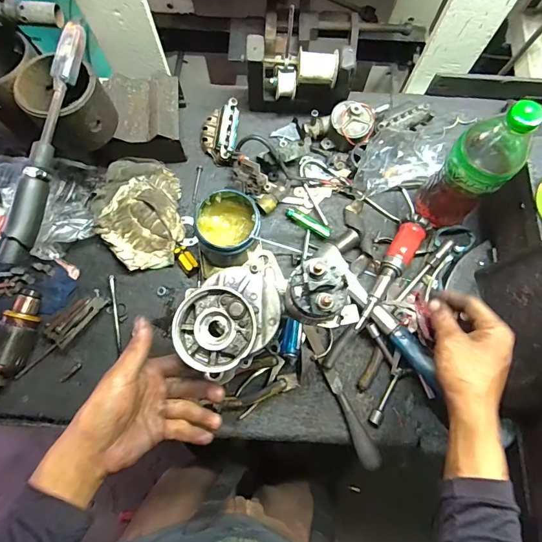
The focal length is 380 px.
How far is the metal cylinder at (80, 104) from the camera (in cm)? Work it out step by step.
Edge pixels: (30, 59), (106, 145)
Actual span ≈ 13.8 cm
Apparent span = √((106 − 30)² + (145 − 59)²) = 115 px
Depth = focal length × actual span ÷ apparent span = 380 × 13.8 ÷ 115 = 45.6 cm
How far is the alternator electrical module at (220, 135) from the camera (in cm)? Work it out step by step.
Edge pixels: (230, 97), (223, 165)
Actual span ≈ 11.6 cm
Apparent span = √((230 − 223)² + (165 − 97)²) = 68 px
Depth = focal length × actual span ÷ apparent span = 380 × 11.6 ÷ 68 = 64.8 cm
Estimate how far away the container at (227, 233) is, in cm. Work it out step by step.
Edge pixels: (226, 188), (226, 267)
Actual span ≈ 11.5 cm
Apparent span = 267 − 188 = 79 px
Depth = focal length × actual span ÷ apparent span = 380 × 11.5 ÷ 79 = 55.3 cm
